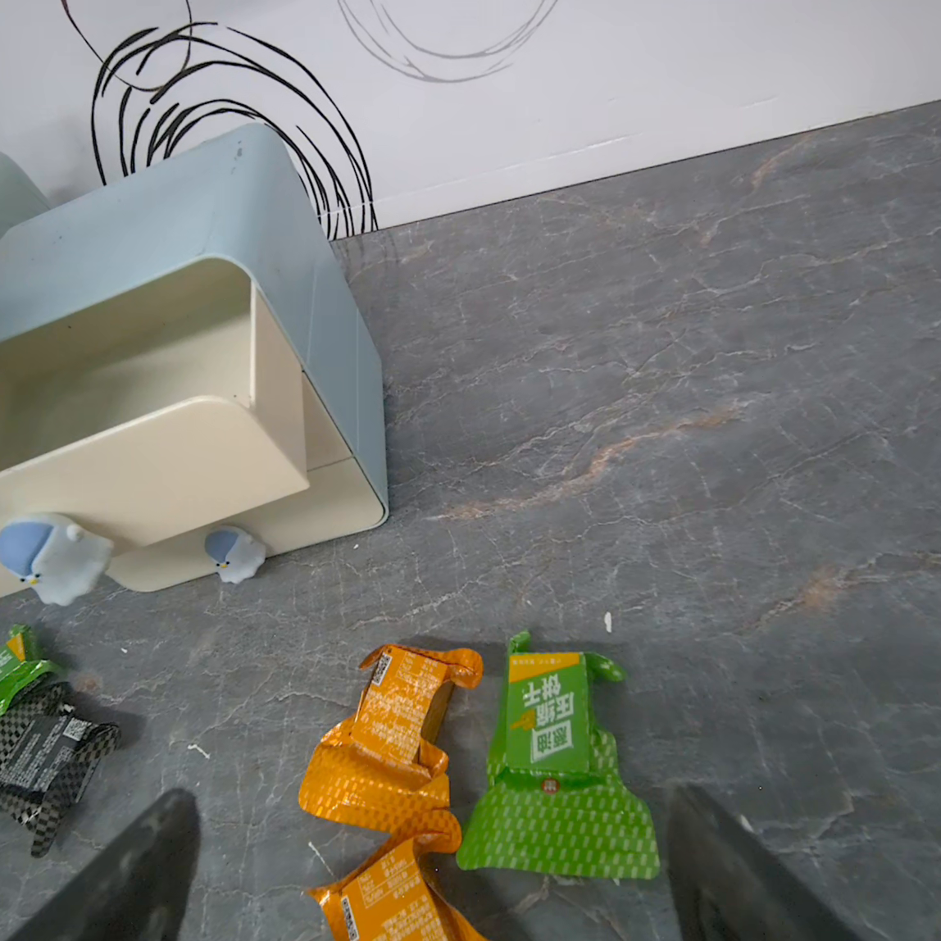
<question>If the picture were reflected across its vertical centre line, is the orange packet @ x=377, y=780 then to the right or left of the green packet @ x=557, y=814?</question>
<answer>Right.</answer>
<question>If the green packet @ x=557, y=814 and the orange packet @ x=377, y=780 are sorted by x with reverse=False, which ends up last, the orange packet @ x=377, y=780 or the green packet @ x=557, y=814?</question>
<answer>The green packet.</answer>
